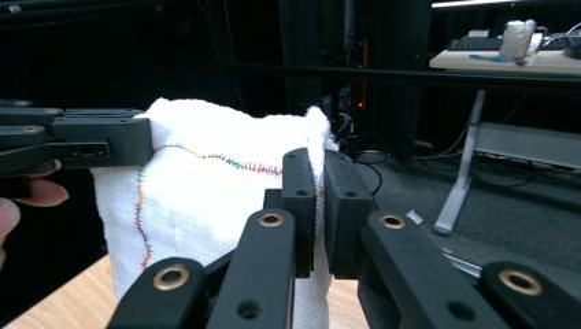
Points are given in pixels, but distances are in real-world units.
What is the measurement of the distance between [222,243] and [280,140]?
0.053 metres

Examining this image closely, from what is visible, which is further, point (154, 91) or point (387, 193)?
point (387, 193)

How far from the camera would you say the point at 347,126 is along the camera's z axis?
1.872 meters

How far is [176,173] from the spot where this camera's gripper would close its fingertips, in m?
0.075

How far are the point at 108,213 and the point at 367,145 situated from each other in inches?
79.23

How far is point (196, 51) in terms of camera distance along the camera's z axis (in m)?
1.361

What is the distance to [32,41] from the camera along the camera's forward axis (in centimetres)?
89.5

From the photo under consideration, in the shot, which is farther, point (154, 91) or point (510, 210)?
point (510, 210)

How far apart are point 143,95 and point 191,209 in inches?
48.52

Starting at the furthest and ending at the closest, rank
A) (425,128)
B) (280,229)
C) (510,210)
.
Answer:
(425,128)
(510,210)
(280,229)

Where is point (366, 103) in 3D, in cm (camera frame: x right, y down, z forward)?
(49.8, -39.5, 193.8)

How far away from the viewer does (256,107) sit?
1557 mm

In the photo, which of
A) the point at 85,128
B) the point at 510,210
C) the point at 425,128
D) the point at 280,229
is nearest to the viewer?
the point at 280,229

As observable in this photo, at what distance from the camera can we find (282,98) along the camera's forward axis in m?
1.430

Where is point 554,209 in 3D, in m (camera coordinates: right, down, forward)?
(1.217, 0.207, 1.361)

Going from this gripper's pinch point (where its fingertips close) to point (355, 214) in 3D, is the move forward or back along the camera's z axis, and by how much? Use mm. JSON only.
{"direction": "back", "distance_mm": 37}

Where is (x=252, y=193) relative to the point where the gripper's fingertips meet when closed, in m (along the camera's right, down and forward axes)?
(-0.024, 0.006, 0.009)

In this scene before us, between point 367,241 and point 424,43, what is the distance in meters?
1.412

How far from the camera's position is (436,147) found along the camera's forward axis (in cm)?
188.5

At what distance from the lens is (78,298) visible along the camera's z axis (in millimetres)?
461

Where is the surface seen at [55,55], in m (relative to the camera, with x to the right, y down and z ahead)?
(-0.750, -0.348, 0.945)

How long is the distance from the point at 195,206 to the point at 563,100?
1841 millimetres

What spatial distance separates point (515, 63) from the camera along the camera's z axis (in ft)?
2.847

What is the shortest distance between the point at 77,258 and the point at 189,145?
1.310 metres

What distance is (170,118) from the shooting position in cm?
15.6

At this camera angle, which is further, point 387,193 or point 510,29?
point 387,193

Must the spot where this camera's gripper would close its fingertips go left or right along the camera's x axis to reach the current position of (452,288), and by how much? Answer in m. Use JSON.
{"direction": "right", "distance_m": 0.019}
